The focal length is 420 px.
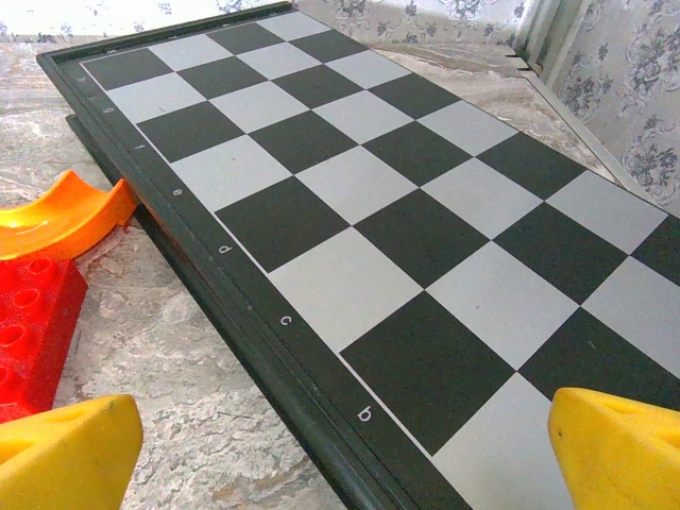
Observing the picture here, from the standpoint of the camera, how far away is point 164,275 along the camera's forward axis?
195mm

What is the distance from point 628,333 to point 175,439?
0.536 feet

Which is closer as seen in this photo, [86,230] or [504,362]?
[504,362]

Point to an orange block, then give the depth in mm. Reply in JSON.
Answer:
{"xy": [64, 218], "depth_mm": 202}

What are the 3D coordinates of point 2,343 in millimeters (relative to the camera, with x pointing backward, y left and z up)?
(-143, 118, -31)

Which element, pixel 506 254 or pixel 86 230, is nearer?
pixel 506 254

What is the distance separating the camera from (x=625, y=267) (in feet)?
0.53

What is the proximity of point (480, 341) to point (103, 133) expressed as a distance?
19.2 cm

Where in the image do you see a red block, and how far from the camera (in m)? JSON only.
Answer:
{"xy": [32, 319], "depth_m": 0.154}

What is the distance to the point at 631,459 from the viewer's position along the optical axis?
70 mm

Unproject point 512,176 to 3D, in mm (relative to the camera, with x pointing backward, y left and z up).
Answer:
(-194, -80, 37)

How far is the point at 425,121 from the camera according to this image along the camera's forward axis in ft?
0.73

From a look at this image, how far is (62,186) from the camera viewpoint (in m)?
0.20

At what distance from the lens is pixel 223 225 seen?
0.16 m

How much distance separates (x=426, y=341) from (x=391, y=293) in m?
0.02

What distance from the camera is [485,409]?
0.397 feet

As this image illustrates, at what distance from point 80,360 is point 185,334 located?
0.135 ft

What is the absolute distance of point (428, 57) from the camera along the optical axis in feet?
1.22

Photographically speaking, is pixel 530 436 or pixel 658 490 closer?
pixel 658 490
